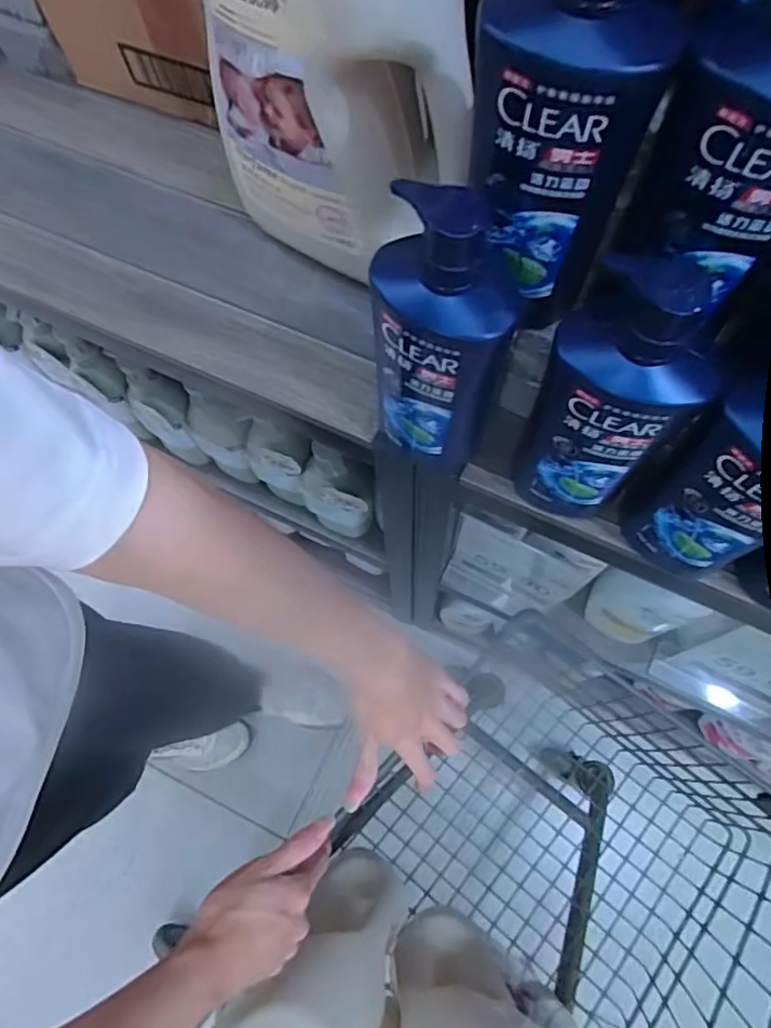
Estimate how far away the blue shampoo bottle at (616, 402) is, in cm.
38.1
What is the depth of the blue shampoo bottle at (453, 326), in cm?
39.6
